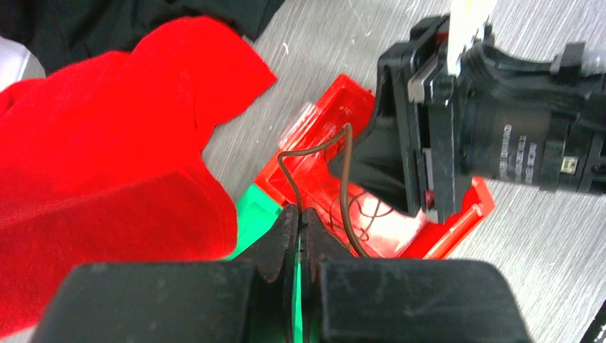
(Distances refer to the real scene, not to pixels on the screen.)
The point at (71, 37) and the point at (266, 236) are 16 inches apart.
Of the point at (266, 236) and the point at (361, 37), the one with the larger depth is the point at (361, 37).
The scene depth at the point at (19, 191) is 12 inches.
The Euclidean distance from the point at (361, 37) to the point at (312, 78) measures 3 inches.
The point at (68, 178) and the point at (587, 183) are 17 inches apart.
